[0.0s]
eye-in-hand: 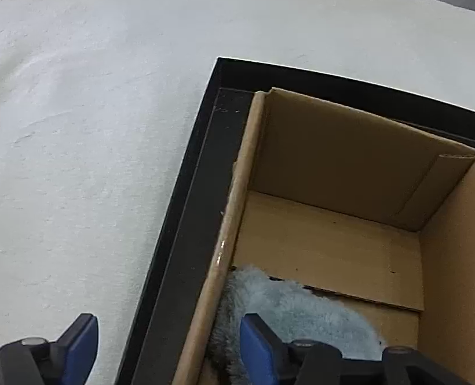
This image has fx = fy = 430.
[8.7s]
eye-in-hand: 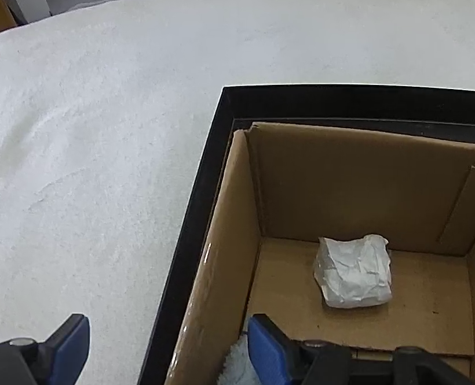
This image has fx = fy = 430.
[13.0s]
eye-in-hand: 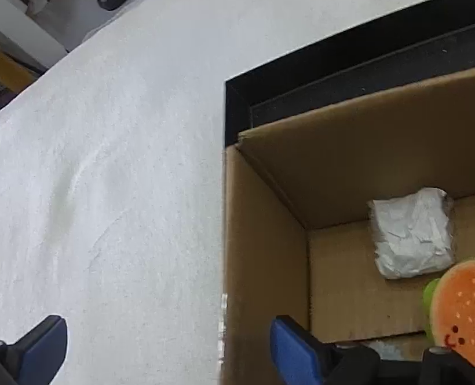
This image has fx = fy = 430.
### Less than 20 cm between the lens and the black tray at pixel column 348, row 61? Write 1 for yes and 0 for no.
0

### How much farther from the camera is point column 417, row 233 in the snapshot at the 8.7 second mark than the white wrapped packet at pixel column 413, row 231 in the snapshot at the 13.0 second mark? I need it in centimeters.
5.0

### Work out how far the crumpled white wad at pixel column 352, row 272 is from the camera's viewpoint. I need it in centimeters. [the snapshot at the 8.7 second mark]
21.6

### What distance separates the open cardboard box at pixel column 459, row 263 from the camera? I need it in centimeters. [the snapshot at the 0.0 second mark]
23.3

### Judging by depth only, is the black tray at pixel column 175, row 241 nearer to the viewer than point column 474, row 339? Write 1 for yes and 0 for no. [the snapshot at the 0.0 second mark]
0

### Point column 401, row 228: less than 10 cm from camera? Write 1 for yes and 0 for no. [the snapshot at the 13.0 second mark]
0

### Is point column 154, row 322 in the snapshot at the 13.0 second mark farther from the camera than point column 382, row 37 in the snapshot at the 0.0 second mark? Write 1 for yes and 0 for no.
0

